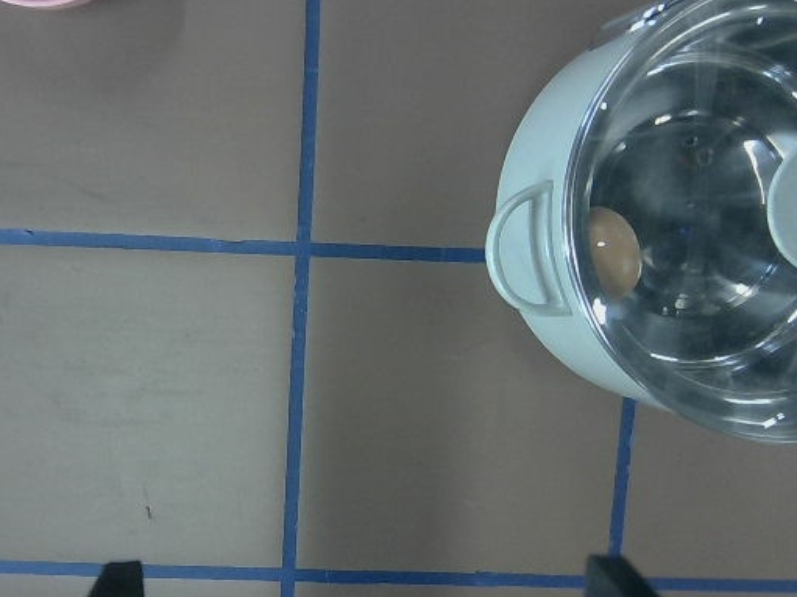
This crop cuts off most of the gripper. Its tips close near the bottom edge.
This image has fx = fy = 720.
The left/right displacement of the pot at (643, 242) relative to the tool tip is two hundred eleven millimetres to the right.
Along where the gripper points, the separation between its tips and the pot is three hundred twenty-one millimetres.
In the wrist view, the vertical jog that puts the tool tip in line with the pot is seventy-two millimetres up.
